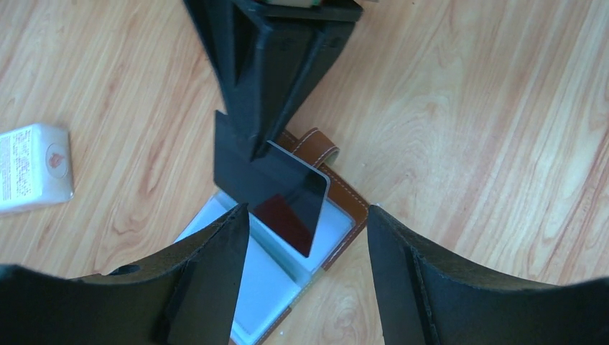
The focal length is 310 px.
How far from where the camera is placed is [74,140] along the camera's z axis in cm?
29.1

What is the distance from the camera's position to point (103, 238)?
270 mm

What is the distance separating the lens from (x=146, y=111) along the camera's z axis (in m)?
0.28

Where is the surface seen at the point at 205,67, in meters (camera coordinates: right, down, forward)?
(-0.090, -0.093, 0.266)

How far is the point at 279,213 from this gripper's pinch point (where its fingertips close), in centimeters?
2.3

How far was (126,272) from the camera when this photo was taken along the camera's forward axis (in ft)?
0.23

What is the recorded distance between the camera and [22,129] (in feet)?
0.88

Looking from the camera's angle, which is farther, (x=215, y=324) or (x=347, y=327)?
(x=347, y=327)

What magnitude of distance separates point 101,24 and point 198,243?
31.5 cm

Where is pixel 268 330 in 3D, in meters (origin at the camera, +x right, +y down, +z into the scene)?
(-0.029, 0.108, 0.216)

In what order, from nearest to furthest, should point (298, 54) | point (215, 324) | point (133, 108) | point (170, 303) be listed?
1. point (170, 303)
2. point (215, 324)
3. point (298, 54)
4. point (133, 108)

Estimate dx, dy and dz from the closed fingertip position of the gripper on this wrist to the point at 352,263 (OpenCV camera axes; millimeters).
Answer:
(31, 44, 68)

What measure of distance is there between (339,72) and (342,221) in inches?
4.54

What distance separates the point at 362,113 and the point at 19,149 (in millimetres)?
294

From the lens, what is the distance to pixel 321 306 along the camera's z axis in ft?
0.72

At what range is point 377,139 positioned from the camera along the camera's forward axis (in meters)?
0.22

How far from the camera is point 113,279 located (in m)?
0.06

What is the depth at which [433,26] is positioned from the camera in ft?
0.74

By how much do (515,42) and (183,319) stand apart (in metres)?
0.25

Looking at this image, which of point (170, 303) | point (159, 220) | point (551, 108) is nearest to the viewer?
point (170, 303)

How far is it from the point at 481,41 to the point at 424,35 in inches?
1.53

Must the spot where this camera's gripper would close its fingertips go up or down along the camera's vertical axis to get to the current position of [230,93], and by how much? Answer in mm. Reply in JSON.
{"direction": "up", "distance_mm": 57}

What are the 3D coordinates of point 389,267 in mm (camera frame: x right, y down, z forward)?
(28, 32, 108)

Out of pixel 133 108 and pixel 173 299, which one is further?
pixel 133 108

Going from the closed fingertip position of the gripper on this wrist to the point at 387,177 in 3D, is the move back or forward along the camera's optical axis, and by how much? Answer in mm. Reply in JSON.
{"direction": "forward", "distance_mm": 70}

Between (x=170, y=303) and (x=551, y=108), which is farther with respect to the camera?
(x=551, y=108)

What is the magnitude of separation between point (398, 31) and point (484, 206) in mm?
139
